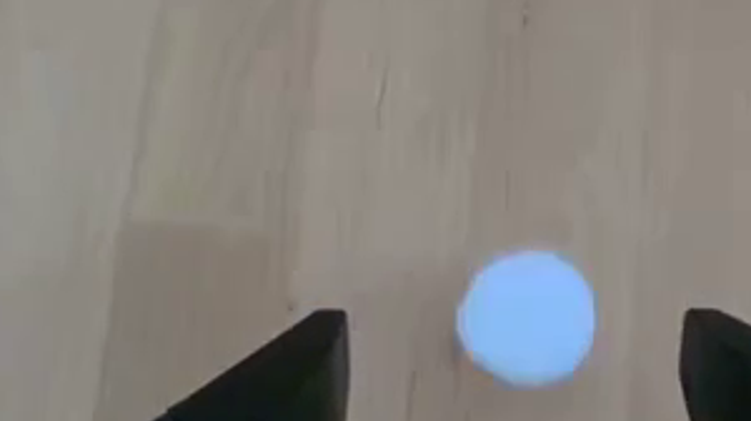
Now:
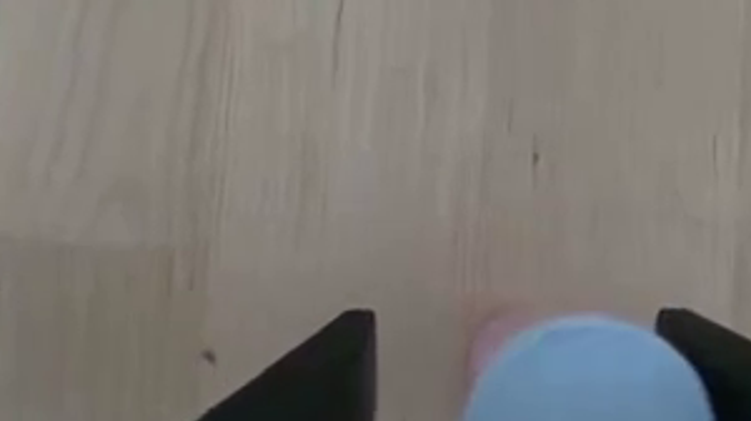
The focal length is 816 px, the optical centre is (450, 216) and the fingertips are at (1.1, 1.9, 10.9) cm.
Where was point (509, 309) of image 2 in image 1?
[488, 283]
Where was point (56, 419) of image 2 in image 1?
[188, 349]
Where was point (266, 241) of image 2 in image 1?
[331, 234]
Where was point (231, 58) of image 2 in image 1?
[313, 114]
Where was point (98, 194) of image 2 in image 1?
[224, 197]
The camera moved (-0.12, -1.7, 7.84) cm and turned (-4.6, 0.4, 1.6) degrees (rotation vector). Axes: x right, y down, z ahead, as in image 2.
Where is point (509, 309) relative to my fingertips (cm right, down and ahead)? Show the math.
Match in image 1: (488, 283)
Lens distortion: small
With the camera's turn undone = (488, 283) rotated by (4.6, -0.4, -1.6) degrees = (483, 216)
Shift in y = 216 - 309 = -93 px
Pixels from centre = 216 - 216 = 0 px
Depth = (focal length * move down - pixels from centre * move ahead) / shift = (816 * (-1.7) - 0 * 7.84) / (-93) = (-1387.2 - 0) / (-93) = -1387.2 / (-93) = 14.9 cm
Right of the camera = (x - centre x) * depth / focal length = (509 - 450) * 14.9 / 816 = 1.1 cm
Down from the camera = (y - centre y) * depth / focal length = (309 - 216) * 14.9 / 816 = 1.7 cm
Offset = (right, down, depth) - fingertips = (1.1, 1.7, 14.9) - (1.1, 1.9, 10.9) = (0.0, -0.2, 4.0) cm
Between the fingers? no
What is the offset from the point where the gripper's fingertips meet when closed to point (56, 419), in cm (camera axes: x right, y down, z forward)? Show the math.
Match in image 1: (188, 349)
Lens distortion: small
With the camera's turn undone = (188, 349) rotated by (4.6, -0.4, -1.6) degrees = (187, 290)
Shift in x = 187 - 56 = 131 px
Pixels from centre = 187 - 450 = -263 px
Depth = (focal length * move right - pixels from centre * move ahead) / shift = (816 * (-0.12) - (-263) * 7.84) / 131 = (-97.92 - (-2061.92)) / 131 = 1964 / 131 = 15.0 cm
Right of the camera = (x - centre x) * depth / focal length = (56 - 450) * 15.0 / 816 = -7.2 cm
Down from the camera = (y - centre y) * depth / focal length = (419 - 216) * 15.0 / 816 = 3.7 cm
Offset = (right, down, depth) - fingertips = (-7.2, 3.7, 15.0) - (1.1, 1.9, 10.9) = (-8.3, 1.8, 4.1) cm
Between the fingers? no
